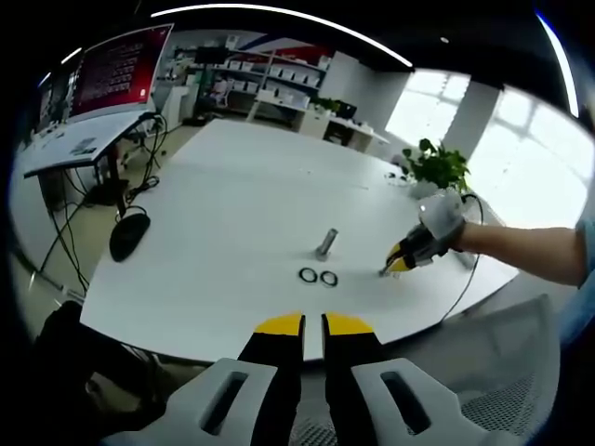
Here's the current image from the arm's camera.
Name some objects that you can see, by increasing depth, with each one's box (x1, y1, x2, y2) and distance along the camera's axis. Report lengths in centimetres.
1. metal bolt: [315, 229, 338, 261], 39.0 cm
2. white desk: [81, 121, 515, 361], 40.1 cm
3. green potted plant: [402, 138, 469, 199], 84.6 cm
4. green potted plant: [310, 97, 339, 112], 298.8 cm
5. white desk: [246, 95, 390, 152], 321.6 cm
6. black monitor: [336, 100, 357, 119], 337.1 cm

